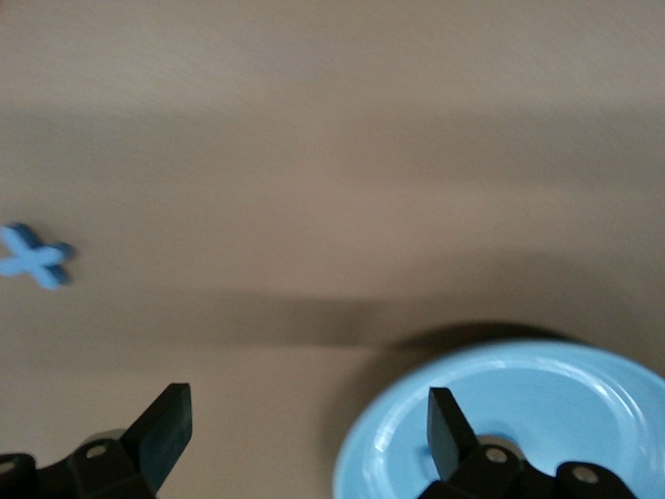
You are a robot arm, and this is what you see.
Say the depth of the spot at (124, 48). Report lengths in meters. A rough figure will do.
0.18
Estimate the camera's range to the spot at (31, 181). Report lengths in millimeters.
204
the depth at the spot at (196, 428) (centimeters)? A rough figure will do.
25
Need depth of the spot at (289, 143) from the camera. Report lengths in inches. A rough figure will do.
7
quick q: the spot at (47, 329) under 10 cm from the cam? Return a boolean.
false
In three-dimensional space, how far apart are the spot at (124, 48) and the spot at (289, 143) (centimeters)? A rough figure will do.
8
